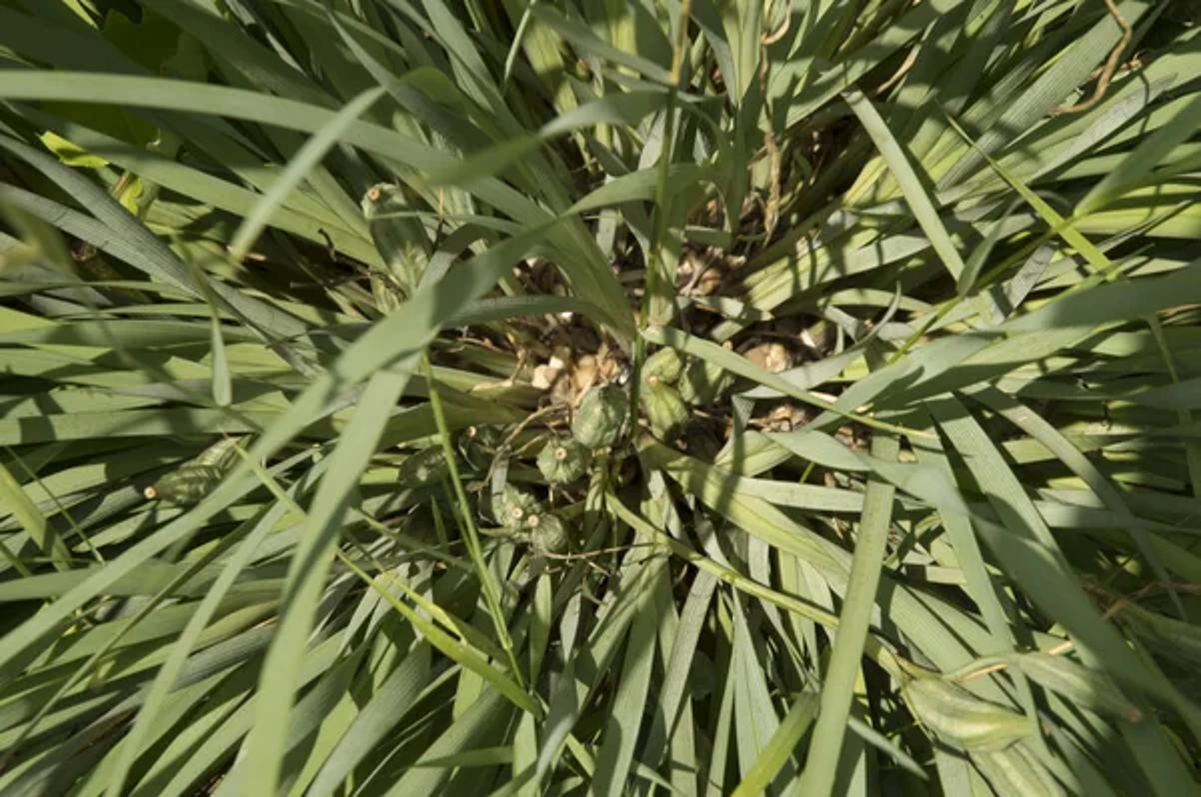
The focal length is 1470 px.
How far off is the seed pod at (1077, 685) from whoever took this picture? Somewhere near 47.2cm.
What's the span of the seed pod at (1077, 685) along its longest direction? 4.5cm, roughly.
